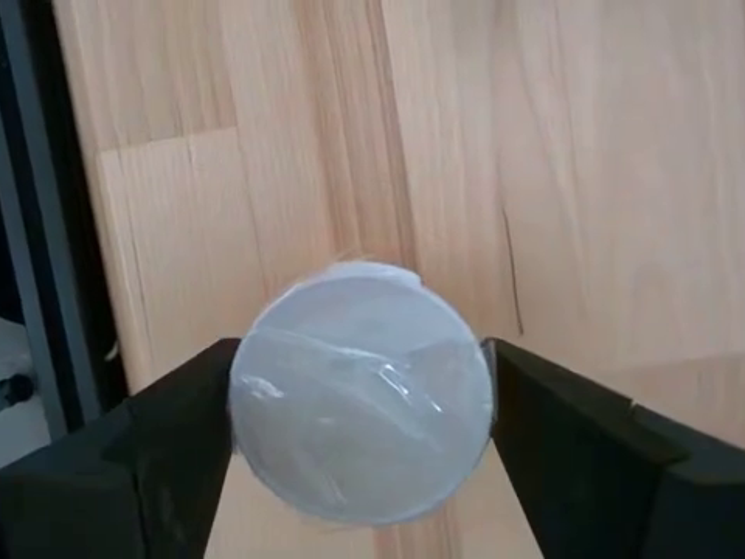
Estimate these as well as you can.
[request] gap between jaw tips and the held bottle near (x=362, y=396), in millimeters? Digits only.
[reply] 23
